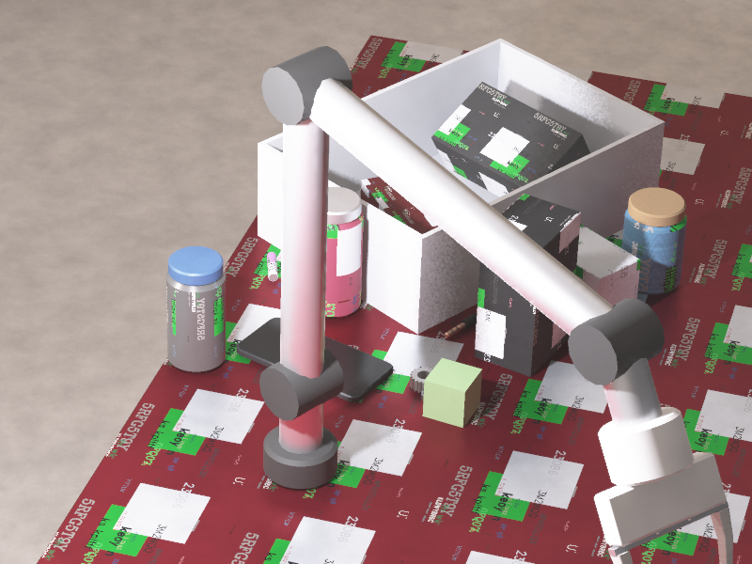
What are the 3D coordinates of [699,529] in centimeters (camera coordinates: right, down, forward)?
(31.3, 24.0, 260.1)

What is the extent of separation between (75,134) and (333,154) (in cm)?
181.4

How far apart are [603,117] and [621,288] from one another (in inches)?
11.59

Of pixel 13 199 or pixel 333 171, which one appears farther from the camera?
pixel 13 199

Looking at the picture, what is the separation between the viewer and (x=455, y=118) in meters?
3.07

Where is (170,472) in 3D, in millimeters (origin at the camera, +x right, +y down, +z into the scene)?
(-203, 188, 2652)

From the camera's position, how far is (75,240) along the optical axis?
449.8cm

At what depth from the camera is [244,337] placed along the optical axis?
9.358ft

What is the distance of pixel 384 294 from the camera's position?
288.6 centimetres

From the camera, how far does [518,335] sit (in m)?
2.79

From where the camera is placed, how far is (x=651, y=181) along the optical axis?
305.8 cm

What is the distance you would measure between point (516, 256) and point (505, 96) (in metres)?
0.78

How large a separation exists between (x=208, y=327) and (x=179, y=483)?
19.6cm

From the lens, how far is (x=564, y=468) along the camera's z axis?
2676 mm

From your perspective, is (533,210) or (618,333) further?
(533,210)

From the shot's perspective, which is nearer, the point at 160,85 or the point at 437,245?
the point at 437,245

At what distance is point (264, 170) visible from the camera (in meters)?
2.97
